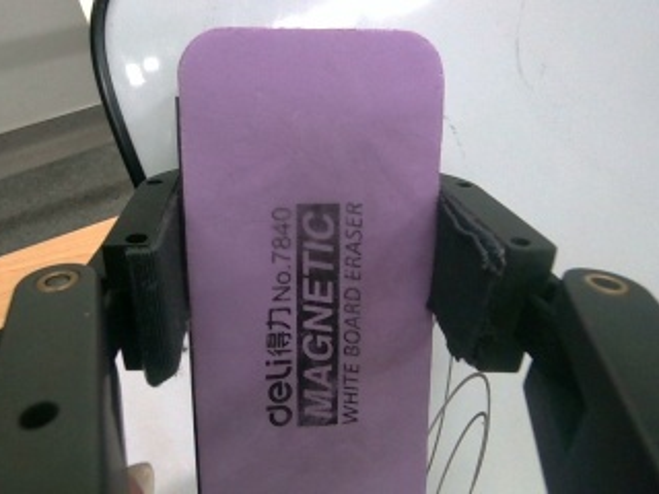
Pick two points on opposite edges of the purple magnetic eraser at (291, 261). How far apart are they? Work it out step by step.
Real size ~ 5.3 cm
Opposite edges: (188, 261), (431, 261)
Size in pixels = 431 - 188 = 243 px
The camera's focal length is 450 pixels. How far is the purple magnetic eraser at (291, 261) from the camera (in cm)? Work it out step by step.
Depth = focal length * real size / size in pixels = 450 * 5.3 / 243 = 9.8 cm
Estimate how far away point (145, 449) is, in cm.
26.8
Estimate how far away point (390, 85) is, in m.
0.092
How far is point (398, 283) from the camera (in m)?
0.098
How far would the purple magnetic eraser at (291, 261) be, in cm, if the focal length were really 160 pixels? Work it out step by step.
Depth = focal length * real size / size in pixels = 160 * 5.3 / 243 = 3.5 cm
